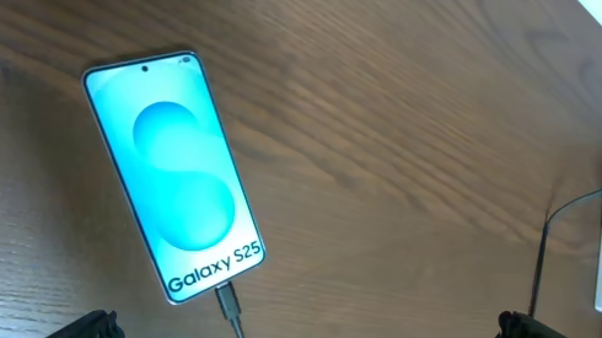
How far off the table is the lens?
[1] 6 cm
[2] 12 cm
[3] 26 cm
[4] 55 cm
3
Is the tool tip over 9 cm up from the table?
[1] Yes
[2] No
1
